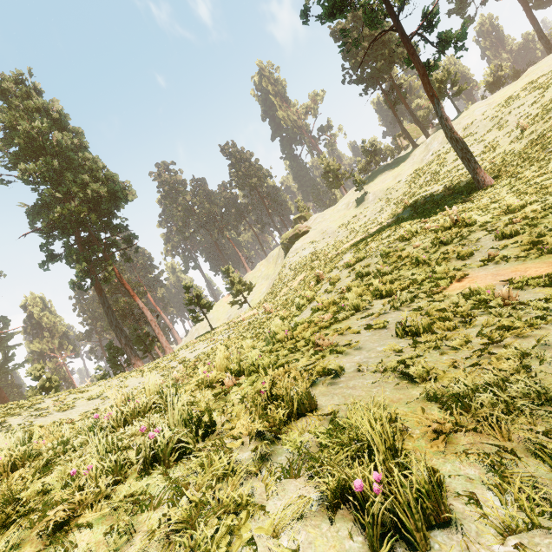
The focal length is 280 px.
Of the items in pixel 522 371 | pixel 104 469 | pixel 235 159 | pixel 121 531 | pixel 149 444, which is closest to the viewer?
pixel 121 531

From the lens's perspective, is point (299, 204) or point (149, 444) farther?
point (299, 204)

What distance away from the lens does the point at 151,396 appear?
140 inches

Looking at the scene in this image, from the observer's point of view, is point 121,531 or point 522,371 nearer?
point 121,531

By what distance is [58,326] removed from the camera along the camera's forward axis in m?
71.4

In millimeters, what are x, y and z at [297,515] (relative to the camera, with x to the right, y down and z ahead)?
(117, 1321, 1535)

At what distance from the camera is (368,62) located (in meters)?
43.3

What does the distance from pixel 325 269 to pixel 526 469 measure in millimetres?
16034

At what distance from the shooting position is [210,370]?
4485 millimetres

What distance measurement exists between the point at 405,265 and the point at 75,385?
3415 inches

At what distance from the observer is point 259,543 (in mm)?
1449

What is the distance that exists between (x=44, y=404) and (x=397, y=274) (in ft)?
58.2

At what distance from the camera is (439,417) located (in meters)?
2.26

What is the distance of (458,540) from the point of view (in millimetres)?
1317

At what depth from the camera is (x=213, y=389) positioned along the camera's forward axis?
13.2ft

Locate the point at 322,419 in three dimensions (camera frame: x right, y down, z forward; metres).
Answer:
(0.42, 1.30, 2.51)

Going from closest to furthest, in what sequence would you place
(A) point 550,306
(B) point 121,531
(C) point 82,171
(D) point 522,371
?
1. (B) point 121,531
2. (D) point 522,371
3. (A) point 550,306
4. (C) point 82,171

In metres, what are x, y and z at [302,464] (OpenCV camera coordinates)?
(0.18, 1.30, 1.92)

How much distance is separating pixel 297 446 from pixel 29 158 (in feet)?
150

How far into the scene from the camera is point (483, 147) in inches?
950

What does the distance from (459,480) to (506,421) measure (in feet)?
2.67

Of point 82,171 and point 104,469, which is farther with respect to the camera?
point 82,171

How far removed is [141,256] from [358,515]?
8557cm
